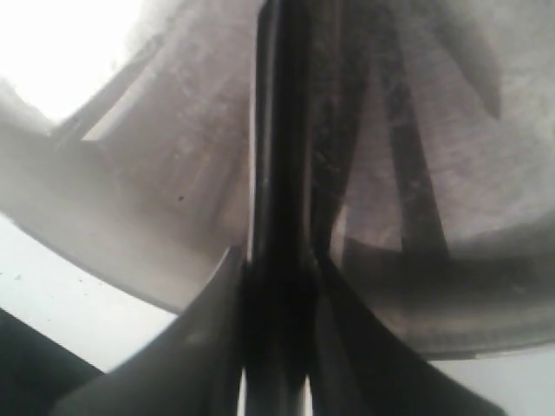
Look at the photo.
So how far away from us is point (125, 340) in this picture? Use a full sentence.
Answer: From where the picture was taken, point (125, 340) is about 6.8 inches away.
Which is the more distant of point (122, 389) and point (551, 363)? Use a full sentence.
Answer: From the camera's viewpoint, the farther of point (122, 389) and point (551, 363) is point (551, 363).
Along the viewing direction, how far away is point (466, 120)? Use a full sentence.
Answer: From the viewpoint of this photo, point (466, 120) is 4.3 inches away.
